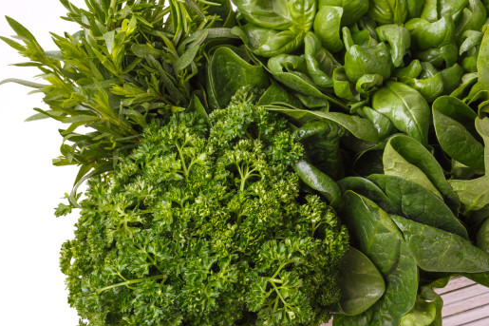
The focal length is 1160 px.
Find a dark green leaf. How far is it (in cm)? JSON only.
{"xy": [358, 282], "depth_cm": 75.4}
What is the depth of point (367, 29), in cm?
78.7
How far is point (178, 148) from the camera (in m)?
0.737
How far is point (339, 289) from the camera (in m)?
0.751
